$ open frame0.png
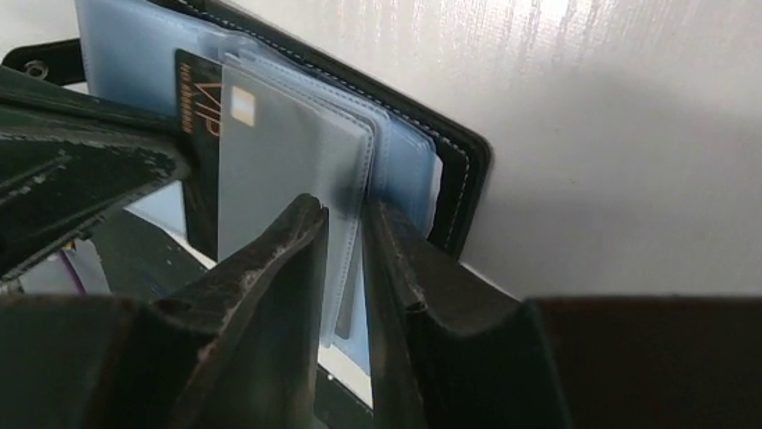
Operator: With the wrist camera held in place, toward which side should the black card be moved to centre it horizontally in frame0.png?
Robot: right
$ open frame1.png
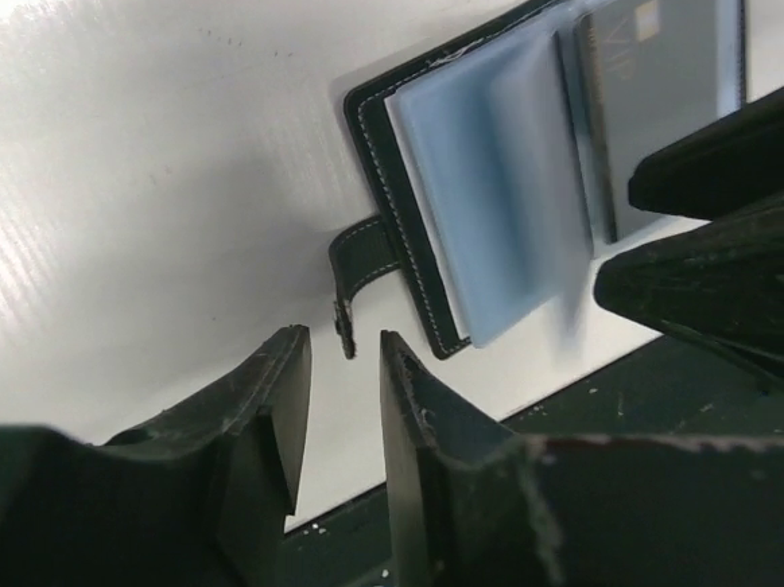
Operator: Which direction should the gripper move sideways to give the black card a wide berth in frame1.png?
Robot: left
